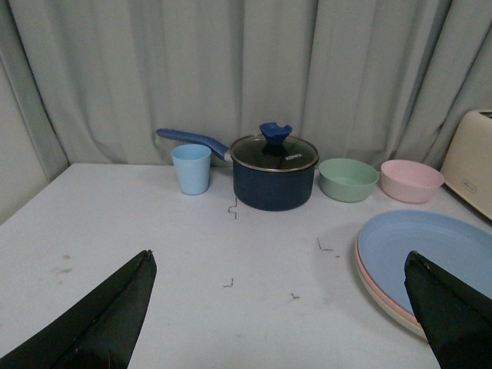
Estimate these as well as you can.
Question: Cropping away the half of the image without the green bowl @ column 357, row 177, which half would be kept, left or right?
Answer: right

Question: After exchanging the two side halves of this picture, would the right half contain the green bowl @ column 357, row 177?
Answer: no

